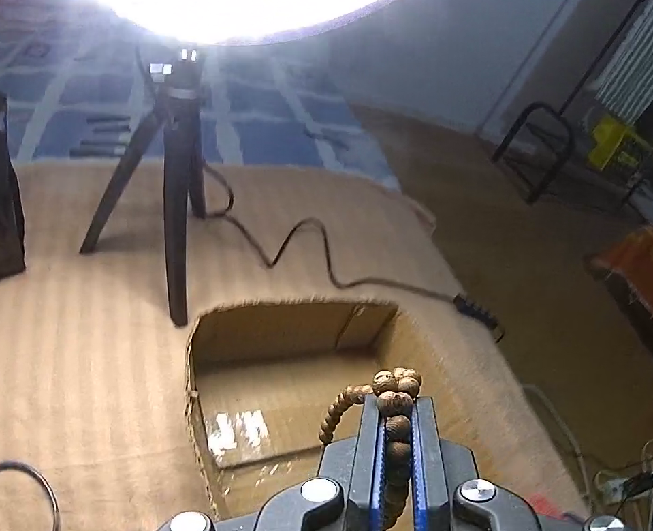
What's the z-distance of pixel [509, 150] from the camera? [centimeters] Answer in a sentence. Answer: The z-distance from the camera to pixel [509, 150] is 203.6 centimeters.
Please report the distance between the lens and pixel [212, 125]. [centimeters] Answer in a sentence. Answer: Pixel [212, 125] lies at roughly 58.6 centimeters from the camera.
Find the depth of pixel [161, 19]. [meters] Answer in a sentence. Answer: Relative to the camera, pixel [161, 19] sits at a depth of 0.203 meters.
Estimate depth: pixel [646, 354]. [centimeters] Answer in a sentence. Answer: Pixel [646, 354] is at a depth of 117.8 centimeters.
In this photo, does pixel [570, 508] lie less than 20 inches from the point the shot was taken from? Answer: Yep
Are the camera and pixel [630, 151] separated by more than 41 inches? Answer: Yep
